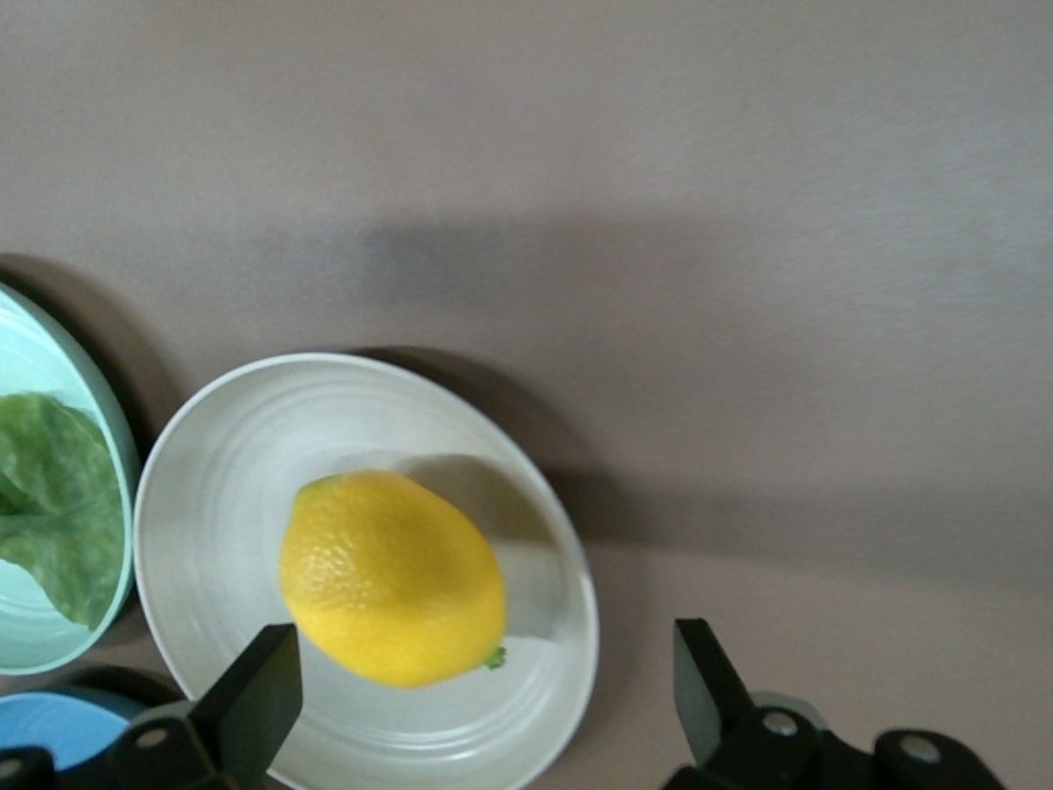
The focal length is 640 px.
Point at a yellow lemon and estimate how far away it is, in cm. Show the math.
Position in the image: (390, 575)
Edges: (354, 472), (425, 685)
Size in the image = √((425 − 354)² + (685 − 472)²) = 225 px
True size ≈ 7.2 cm
Depth = focal length × true size ÷ size in the image = 640 × 7.2 ÷ 225 = 20.5 cm
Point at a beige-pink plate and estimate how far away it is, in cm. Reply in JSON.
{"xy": [213, 496], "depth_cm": 26.5}
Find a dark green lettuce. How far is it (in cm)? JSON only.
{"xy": [56, 496], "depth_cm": 30.4}
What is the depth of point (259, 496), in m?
0.265
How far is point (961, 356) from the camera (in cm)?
19.5
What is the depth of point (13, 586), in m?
0.326
